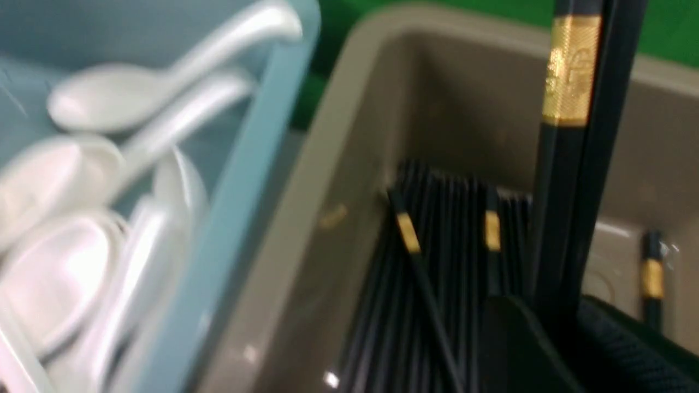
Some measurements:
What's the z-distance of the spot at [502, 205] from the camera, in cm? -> 27.9 centimeters
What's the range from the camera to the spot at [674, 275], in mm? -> 264 millimeters
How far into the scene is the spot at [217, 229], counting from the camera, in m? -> 0.166 meters
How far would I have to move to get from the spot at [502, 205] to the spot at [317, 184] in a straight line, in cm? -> 14.1 centimeters
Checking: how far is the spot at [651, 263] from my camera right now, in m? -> 0.265 meters
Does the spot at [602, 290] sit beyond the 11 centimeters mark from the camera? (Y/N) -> Y
